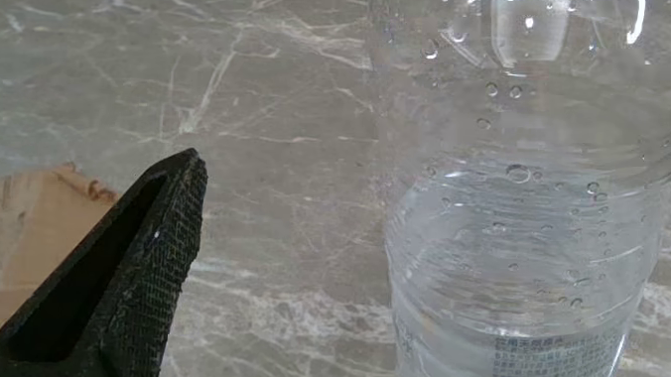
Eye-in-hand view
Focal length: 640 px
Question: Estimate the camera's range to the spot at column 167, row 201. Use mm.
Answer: 100 mm.

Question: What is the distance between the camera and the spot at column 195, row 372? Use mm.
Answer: 231 mm.

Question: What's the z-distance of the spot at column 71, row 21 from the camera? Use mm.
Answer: 407 mm.

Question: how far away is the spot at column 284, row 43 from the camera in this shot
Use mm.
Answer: 375 mm.

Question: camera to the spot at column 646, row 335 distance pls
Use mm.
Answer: 223 mm.

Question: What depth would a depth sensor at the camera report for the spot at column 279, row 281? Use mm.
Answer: 255 mm.

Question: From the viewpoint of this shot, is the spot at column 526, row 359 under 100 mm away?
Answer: No.

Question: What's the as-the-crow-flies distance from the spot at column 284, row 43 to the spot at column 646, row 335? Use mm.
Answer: 249 mm.

